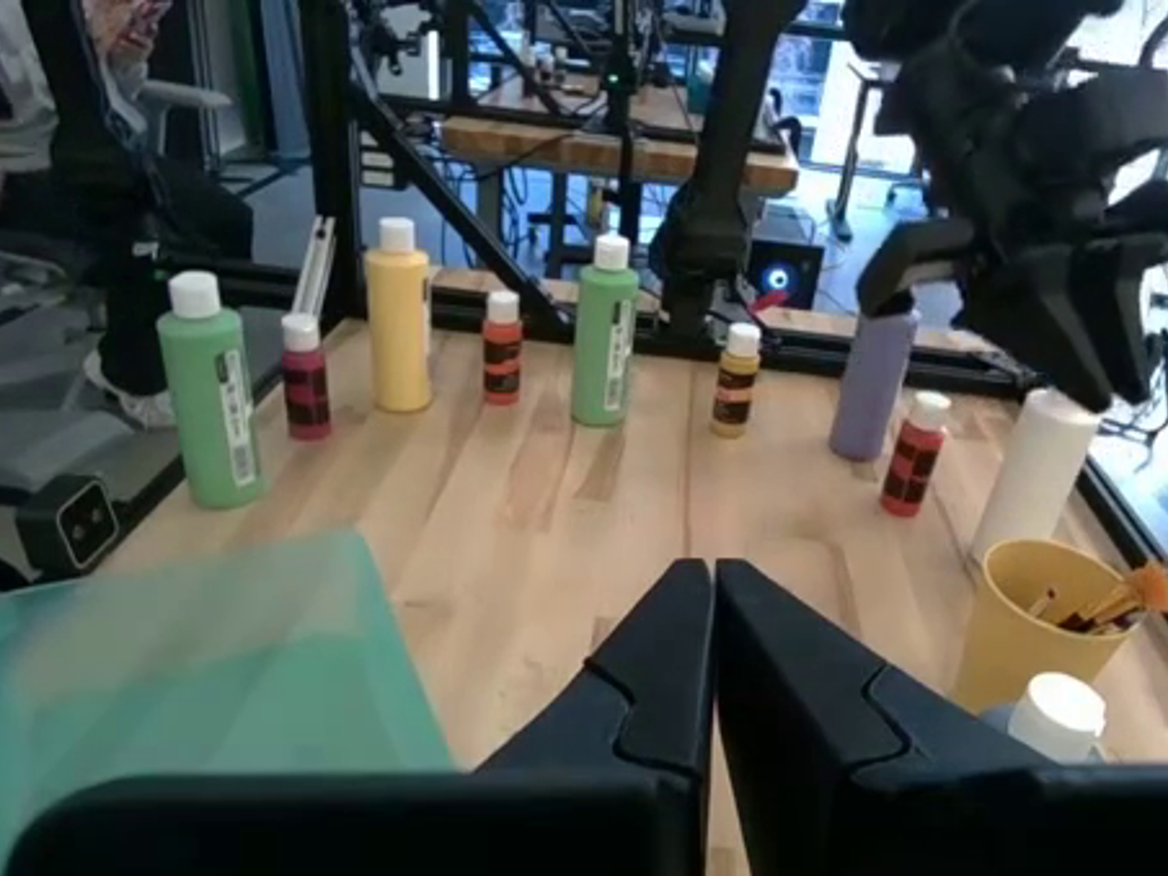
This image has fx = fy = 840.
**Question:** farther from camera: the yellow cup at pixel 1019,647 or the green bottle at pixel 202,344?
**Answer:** The green bottle.

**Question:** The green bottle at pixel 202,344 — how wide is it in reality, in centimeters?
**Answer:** 4.8 centimeters.

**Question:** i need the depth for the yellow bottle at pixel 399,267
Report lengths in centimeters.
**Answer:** 66.5 centimeters.

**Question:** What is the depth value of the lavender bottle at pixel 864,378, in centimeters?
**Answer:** 71.1 centimeters.

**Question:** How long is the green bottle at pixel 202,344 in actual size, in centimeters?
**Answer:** 16.4 centimeters.

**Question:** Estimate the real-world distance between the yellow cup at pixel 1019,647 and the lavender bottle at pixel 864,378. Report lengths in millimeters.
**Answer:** 324 millimeters.

